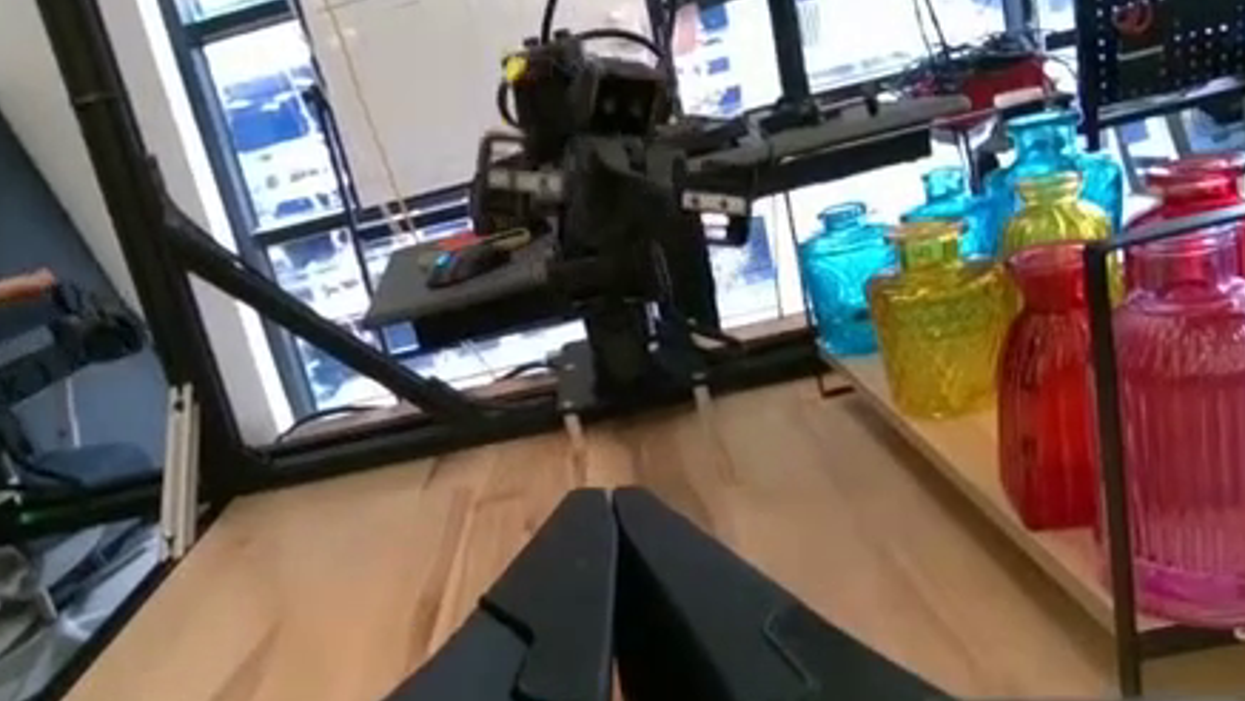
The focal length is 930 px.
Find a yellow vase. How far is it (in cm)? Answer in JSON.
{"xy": [941, 303], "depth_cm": 49.3}
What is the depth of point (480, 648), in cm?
6.7
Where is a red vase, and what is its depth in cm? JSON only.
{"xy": [1049, 417], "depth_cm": 37.0}
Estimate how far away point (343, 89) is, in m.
3.379
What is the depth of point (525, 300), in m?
1.132
